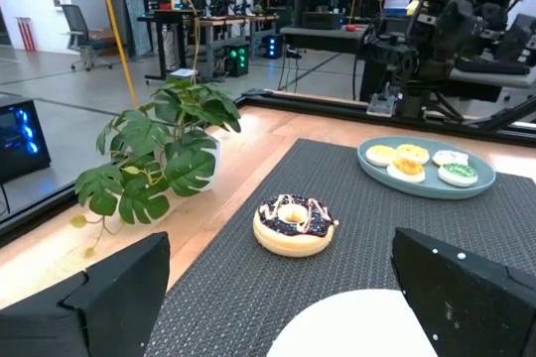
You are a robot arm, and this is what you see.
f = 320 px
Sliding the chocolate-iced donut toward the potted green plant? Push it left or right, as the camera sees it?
left
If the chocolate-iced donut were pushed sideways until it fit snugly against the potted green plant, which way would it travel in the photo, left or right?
left
